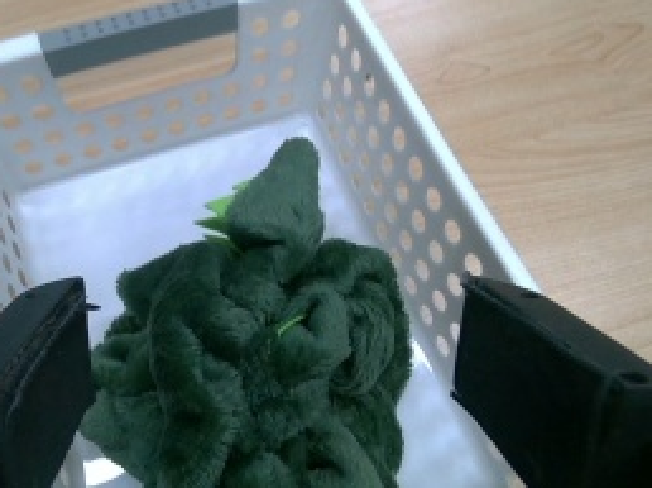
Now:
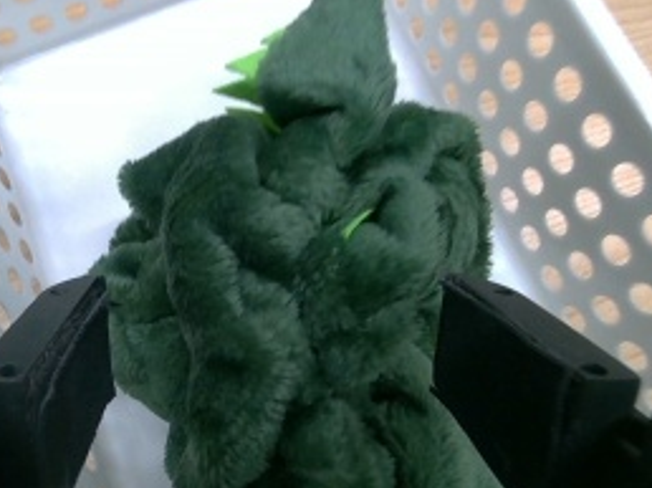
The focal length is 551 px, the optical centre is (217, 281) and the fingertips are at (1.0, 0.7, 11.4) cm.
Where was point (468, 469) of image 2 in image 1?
out of view
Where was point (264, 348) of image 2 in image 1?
[215, 406]
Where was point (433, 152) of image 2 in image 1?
[354, 276]
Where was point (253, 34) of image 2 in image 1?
[228, 182]
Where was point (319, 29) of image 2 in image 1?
[271, 185]
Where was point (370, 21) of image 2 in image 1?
[306, 183]
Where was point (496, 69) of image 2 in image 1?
[409, 215]
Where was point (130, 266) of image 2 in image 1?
[121, 352]
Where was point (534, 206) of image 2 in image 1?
[443, 321]
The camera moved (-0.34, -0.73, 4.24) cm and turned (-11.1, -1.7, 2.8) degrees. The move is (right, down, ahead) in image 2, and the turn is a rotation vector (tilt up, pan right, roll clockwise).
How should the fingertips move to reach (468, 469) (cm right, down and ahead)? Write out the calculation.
In image 1: out of view, so can't triangulate
Depth by eye: about 12.1 cm
Right of the camera = (x - centre x) * depth / focal length = (468 - 217) * 12.1 / 551 = 5.5 cm
Down from the camera = (y - centre y) * depth / focal length = (469 - 281) * 12.1 / 551 = 4.1 cm
From the fingertips = (right, down, depth) - fingertips = (5.5, 4.1, 12.1) - (1.0, 0.7, 11.4) = (4.5, 3.4, 0.7) cm
If I closed now, would that point be between the fingertips? no
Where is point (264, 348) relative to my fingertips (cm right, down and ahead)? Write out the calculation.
In image 1: (215, 406)
Lens distortion: small
Without the rotation = (215, 406) rotated by (11.1, 1.7, -2.8) degrees = (235, 297)
Shift in y = 297 - 348 = -51 px
Pixels from centre = 297 - 281 = 16 px
Depth = (focal length * move down - pixels from centre * move ahead) / shift = (551 * (-0.73) - 16 * 4.24) / (-51) = (-402.23 - 67.84) / (-51) = -470.07 / (-51) = 9.2 cm
Right of the camera = (x - centre x) * depth / focal length = (264 - 217) * 9.2 / 551 = 0.8 cm
Down from the camera = (y - centre y) * depth / focal length = (348 - 281) * 9.2 / 551 = 1.1 cm
From the fingertips = (right, down, depth) - fingertips = (0.8, 1.1, 9.2) - (1.0, 0.7, 11.4) = (-0.2, 0.4, -2.2) cm
If I closed now, would that point be between the fingertips? yes
